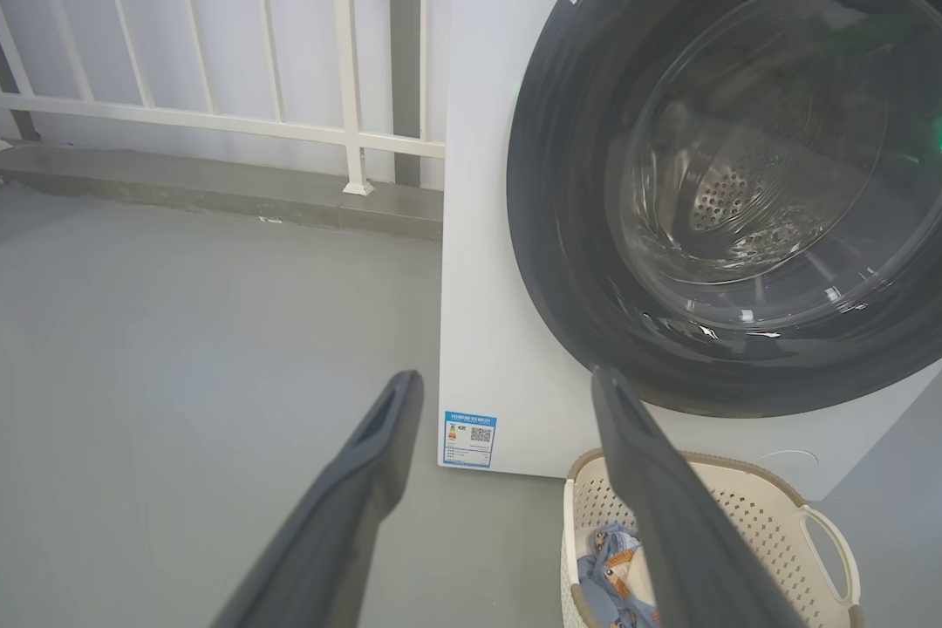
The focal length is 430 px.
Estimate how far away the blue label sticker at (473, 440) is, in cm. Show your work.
True span ≈ 6.3 cm
Endpoints: (443, 437), (493, 443)
Span in the image = sqrt((493 - 443)^2 + (443 - 437)^2) = 50 px
Depth = focal length * true span / span in the image = 430 * 6.3 / 50 = 54.2 cm
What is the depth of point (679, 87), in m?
0.345
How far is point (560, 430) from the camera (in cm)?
53.2
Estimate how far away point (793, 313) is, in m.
0.442
